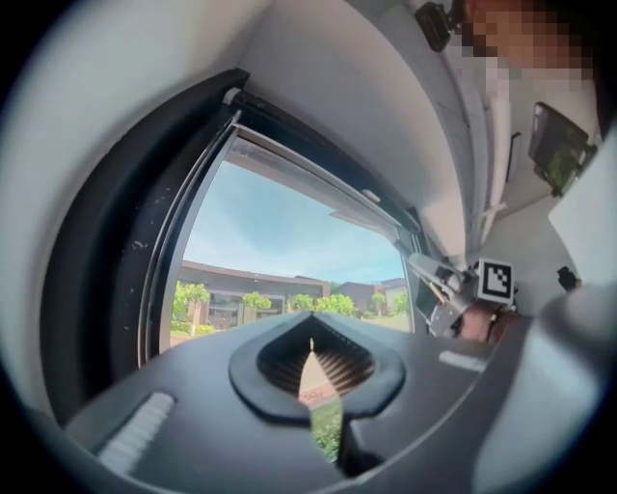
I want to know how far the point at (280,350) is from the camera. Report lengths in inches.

Close to 2.8 inches.

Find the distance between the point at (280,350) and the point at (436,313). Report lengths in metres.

Estimated: 0.252 metres.

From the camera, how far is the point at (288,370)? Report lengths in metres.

I'd say 0.074 metres.

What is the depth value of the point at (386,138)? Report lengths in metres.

I'd say 0.349 metres.

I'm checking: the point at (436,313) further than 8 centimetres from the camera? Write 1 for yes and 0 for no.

1

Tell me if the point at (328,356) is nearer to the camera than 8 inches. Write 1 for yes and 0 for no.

1

